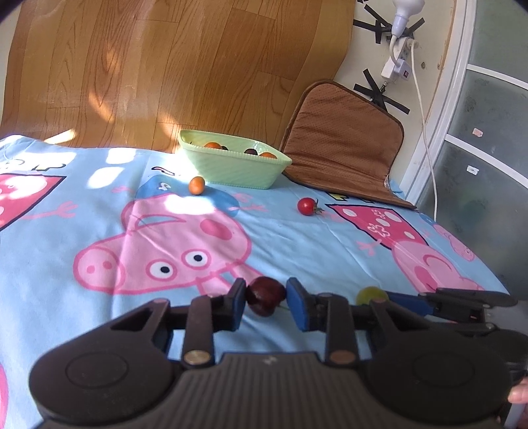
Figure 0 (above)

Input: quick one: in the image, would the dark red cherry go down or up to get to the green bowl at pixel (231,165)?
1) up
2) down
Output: 1
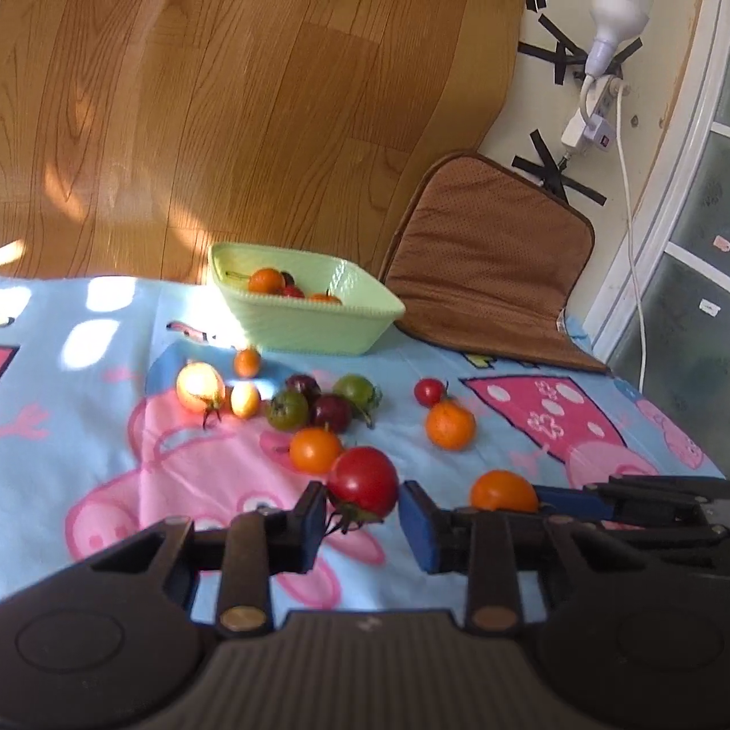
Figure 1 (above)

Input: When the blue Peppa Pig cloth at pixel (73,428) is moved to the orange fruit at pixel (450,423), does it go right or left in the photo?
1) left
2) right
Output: 2
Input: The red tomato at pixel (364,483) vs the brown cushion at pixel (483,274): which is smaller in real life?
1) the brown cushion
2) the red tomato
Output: 2
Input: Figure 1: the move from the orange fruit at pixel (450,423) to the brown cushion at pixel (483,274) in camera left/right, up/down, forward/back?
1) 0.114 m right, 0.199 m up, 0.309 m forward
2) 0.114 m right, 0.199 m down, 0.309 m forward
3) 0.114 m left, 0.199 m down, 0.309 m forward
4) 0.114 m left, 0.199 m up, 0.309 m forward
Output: 1
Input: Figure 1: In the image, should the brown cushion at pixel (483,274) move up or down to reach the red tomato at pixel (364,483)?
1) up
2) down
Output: 2
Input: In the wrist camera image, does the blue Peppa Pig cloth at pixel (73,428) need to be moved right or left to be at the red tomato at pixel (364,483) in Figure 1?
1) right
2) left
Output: 1
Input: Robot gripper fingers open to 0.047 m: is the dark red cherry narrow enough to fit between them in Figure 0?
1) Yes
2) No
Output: 1
